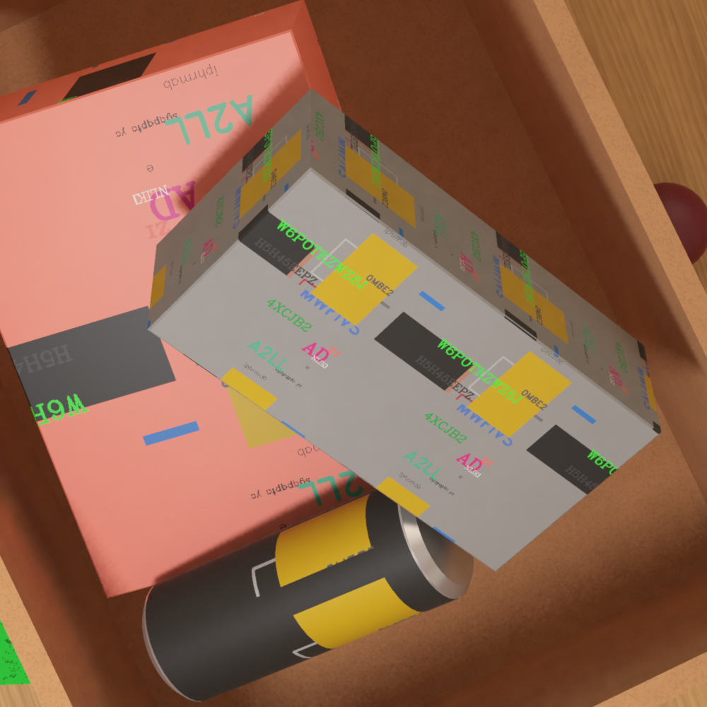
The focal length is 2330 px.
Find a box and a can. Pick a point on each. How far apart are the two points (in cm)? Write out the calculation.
Box: at (401, 334), depth ≈ 85.7 cm
Can: at (299, 595), depth ≈ 92.8 cm
Offset across the image ≈ 11.0 cm
Depth offset = 92.8 − 85.7 = 7.1 cm
Distance = √(offset across the image² + depth offset²) = √(11.0² + 7.1²) = 13.1 cm
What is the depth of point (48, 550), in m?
1.019
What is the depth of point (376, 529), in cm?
91.5
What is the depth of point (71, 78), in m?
0.964
